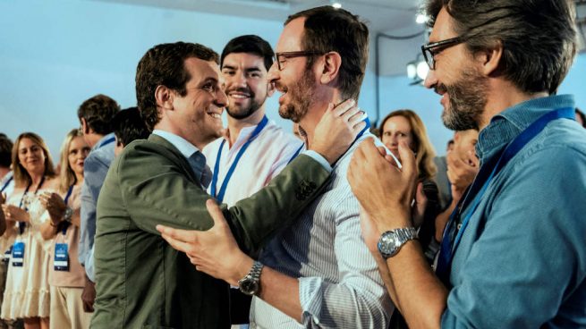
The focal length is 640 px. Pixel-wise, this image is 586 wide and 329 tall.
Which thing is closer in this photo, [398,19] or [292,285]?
[292,285]

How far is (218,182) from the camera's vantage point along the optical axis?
9.85 ft

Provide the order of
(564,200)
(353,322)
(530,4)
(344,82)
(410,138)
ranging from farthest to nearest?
(410,138)
(344,82)
(353,322)
(530,4)
(564,200)

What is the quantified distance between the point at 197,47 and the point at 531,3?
1.24 meters

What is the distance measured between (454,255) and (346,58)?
0.89m

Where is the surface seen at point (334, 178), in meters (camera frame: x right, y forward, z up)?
(0.11, 1.75, -0.04)

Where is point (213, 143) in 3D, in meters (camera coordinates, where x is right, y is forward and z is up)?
(-0.42, 3.35, 0.11)

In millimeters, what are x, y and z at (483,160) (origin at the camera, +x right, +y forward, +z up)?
(379, 1276, 8)

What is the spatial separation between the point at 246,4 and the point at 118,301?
7.05 meters

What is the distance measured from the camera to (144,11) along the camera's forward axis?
8.38 metres

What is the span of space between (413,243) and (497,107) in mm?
326

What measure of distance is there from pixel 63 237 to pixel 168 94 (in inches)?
119

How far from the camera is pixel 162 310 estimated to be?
5.59 feet

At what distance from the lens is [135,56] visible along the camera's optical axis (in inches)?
330

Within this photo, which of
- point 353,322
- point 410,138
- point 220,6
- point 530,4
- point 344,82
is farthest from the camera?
point 220,6

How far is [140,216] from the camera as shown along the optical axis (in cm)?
171

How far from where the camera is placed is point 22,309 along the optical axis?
199 inches

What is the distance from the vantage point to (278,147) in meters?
2.97

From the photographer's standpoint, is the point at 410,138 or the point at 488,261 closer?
the point at 488,261

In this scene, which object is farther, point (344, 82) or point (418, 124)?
point (418, 124)

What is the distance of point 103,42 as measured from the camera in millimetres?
8148

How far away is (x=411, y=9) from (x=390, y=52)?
4.29 feet

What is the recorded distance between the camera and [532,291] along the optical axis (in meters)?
1.04
